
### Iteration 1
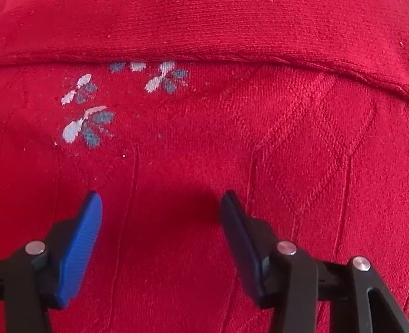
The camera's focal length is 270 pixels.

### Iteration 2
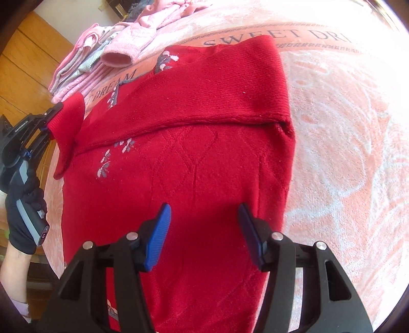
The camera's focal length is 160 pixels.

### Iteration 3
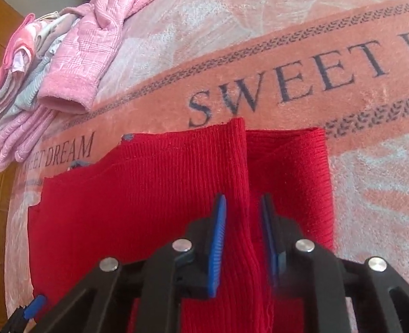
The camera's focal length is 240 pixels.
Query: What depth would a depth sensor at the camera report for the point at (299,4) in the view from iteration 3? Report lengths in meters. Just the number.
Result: 0.204
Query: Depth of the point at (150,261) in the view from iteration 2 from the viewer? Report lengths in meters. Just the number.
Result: 0.068

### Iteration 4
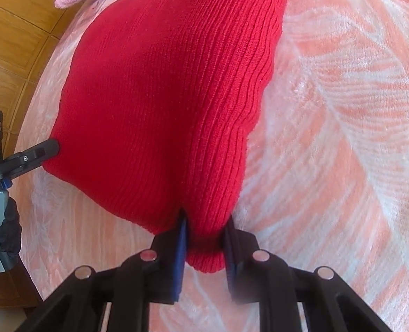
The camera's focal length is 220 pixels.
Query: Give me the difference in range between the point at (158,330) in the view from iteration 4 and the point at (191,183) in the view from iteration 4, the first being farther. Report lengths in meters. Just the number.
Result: 0.032

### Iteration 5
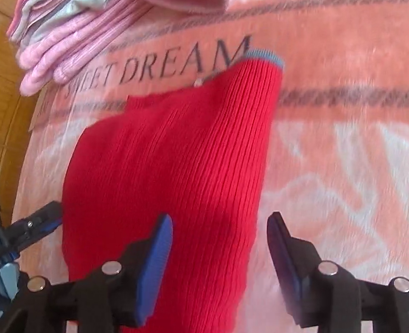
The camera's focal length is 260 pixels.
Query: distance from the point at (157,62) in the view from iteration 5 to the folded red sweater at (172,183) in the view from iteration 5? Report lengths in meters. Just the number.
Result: 0.202
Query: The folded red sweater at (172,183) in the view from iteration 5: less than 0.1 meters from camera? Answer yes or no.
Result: No.
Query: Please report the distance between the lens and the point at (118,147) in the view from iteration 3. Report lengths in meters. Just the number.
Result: 0.218
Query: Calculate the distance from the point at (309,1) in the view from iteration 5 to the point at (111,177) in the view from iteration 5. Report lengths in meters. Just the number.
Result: 0.250
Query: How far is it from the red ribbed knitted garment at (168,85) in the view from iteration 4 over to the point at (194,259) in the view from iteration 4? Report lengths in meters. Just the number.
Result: 0.094
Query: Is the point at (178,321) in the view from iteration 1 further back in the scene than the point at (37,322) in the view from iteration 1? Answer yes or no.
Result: Yes.
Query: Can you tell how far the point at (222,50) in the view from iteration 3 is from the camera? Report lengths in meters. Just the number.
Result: 0.238
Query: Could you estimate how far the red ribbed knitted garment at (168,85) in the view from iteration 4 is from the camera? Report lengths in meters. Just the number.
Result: 0.109
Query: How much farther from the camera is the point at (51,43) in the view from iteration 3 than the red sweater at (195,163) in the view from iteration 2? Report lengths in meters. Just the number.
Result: 0.223
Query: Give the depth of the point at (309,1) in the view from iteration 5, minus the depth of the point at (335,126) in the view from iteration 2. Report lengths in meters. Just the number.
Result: 0.090
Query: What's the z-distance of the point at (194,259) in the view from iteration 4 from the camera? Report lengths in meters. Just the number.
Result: 0.105
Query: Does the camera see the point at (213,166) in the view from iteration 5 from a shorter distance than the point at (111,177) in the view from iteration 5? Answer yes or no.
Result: Yes.
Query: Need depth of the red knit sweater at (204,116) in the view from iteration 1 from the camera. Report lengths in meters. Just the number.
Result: 0.133
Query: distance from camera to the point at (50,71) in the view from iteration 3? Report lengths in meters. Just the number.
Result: 0.333
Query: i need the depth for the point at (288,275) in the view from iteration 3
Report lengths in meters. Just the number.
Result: 0.069
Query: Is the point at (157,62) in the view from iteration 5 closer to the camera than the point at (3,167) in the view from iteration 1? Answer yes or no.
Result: No.
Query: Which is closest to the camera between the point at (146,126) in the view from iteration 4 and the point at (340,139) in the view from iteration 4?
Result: point at (340,139) in the view from iteration 4
